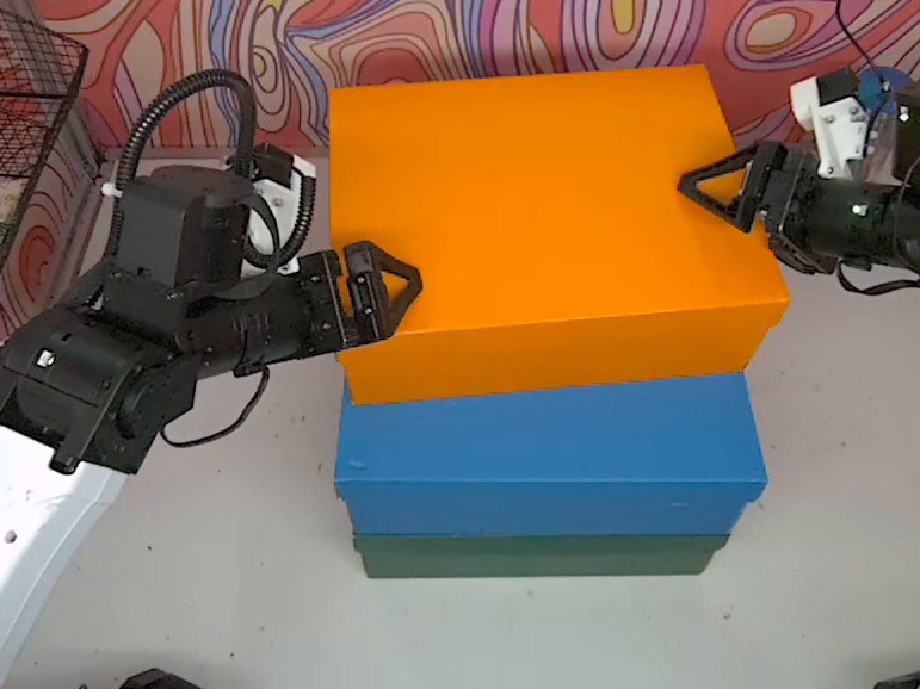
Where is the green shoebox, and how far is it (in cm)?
(384, 554), 80.3 cm
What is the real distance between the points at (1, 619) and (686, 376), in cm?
51.8
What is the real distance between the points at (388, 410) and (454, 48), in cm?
58.6
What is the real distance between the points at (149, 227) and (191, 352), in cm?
7.1
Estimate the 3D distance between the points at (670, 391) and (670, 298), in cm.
11.9
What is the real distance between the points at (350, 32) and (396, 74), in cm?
8.3
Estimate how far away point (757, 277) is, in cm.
65.2
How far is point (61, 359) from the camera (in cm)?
43.0
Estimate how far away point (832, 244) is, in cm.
63.3
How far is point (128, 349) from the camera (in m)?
0.438
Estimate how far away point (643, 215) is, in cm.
68.1
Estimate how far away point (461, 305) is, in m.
0.630
